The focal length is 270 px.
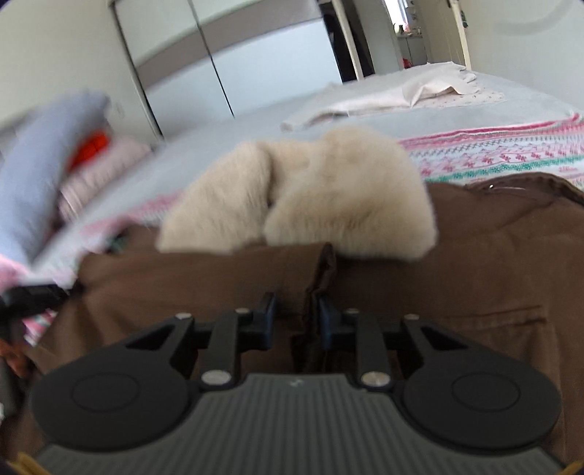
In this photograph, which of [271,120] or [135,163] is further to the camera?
[135,163]

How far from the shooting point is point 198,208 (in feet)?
0.789

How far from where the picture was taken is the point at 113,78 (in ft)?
5.018

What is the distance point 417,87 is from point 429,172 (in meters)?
0.401

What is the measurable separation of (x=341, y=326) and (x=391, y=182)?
0.347 ft

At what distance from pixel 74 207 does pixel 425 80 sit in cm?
115.0

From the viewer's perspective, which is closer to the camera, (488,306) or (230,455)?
(230,455)

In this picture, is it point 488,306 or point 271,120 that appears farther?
point 271,120

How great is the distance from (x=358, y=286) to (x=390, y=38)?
3.766m

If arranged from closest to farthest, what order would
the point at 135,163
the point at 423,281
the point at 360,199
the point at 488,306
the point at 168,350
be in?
the point at 168,350 < the point at 488,306 < the point at 423,281 < the point at 360,199 < the point at 135,163

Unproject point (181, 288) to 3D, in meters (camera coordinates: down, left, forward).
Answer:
(0.032, 0.073, 0.161)

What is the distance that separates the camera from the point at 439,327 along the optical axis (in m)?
0.080

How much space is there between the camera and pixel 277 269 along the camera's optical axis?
5.57 inches

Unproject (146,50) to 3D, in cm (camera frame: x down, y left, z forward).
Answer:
(-154.7, 122.9, 158.9)

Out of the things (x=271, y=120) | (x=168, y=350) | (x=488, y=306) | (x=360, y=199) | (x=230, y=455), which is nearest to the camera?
(x=230, y=455)

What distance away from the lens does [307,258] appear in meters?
0.136

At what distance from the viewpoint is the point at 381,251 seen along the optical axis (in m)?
0.151

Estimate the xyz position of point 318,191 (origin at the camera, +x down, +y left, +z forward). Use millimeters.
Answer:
(-32, -15, 179)

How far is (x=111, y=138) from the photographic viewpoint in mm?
993

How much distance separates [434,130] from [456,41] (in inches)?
66.75

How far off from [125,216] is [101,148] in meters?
0.699

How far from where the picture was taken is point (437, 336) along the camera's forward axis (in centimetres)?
7.6

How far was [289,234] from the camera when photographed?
17.6 cm
